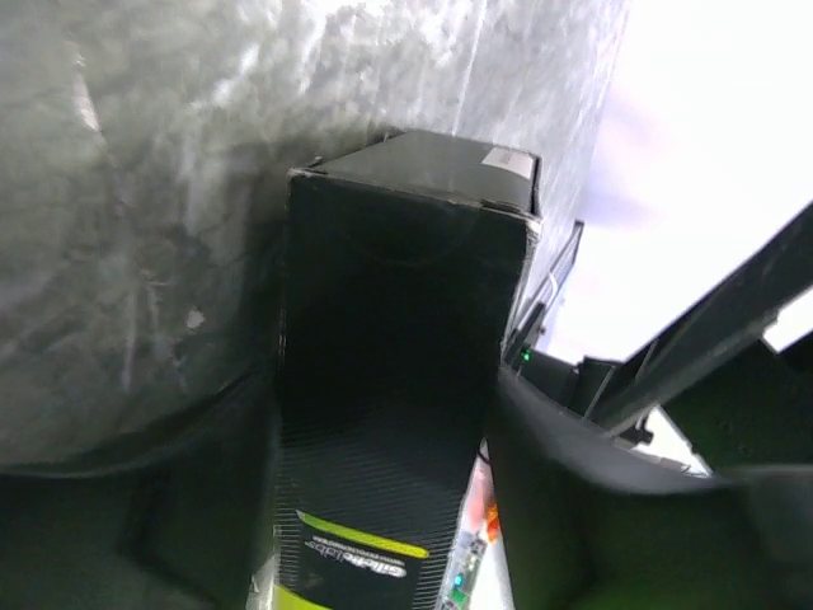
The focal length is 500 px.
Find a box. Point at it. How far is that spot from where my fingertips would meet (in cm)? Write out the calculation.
Where the fingertips would meet: at (384, 367), depth ≈ 14.9 cm
Box: at (413, 229), depth ≈ 10.6 cm
Forward = object depth − fingertip depth = 10.6 − 14.9 = -4.3 cm
Right of the fingertips ≈ 0.8 cm
Down from the fingertips ≈ -3.4 cm
Total distance = √(forward² + right² + down²) = √((-4.3)² + 0.8² + (-3.4)²) = 5.5 cm
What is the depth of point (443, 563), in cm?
14.3
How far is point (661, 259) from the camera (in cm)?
71.1
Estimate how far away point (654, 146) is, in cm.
63.4
